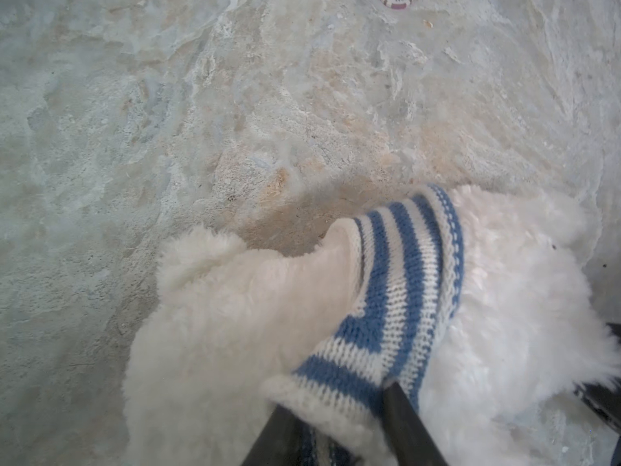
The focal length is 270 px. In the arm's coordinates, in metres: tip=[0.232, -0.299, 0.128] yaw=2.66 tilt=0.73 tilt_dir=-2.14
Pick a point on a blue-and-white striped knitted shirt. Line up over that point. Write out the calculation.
Blue-and-white striped knitted shirt: at (384, 341)
Going straight down, the gripper lands at: (339, 395)
Offset right in the picture: about 0.014 m
Offset up in the picture: about 0.017 m
Picture right, in the arm's axes = (cos(yaw), sin(yaw)) = (cos(2.66), sin(2.66)) = (-0.886, 0.463)
Picture up, in the arm's axes = (-sin(yaw), cos(yaw)) = (-0.463, -0.886)
Move = offset right * picture right + offset up * picture up = 0.014 * (-0.886, 0.463) + 0.017 * (-0.463, -0.886) = (-0.020, -0.009) m
New position = tip + move = (0.232, -0.299) + (-0.020, -0.009) = (0.212, -0.308) m
Length of the move = sqrt((-0.020)^2 + (-0.009)^2) = 0.022 m
Lined up before moving (within 0.02 m)? 0.022 >= 0.02, so no
